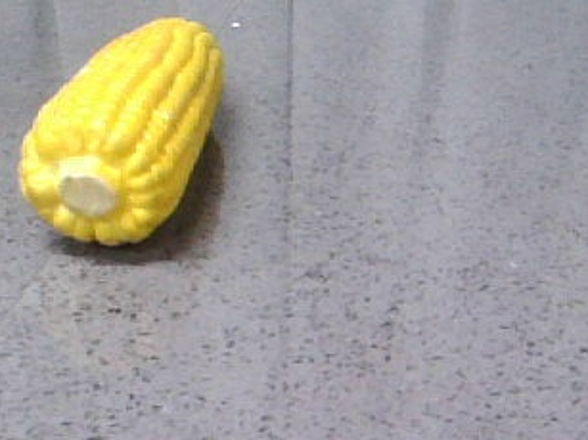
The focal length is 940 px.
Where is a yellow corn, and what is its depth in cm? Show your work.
Position in the image: (113, 142)
Opposite edges: (53, 97), (197, 155)
Size in pixels = sqrt((197 - 53)^2 + (155 - 97)^2) = 155 px
Real size ≈ 4.8 cm
Distance from the camera = focal length * real size / size in pixels = 940 * 4.8 / 155 = 29.1 cm
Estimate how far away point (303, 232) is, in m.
0.324
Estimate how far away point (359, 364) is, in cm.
25.8
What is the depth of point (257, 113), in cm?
42.2
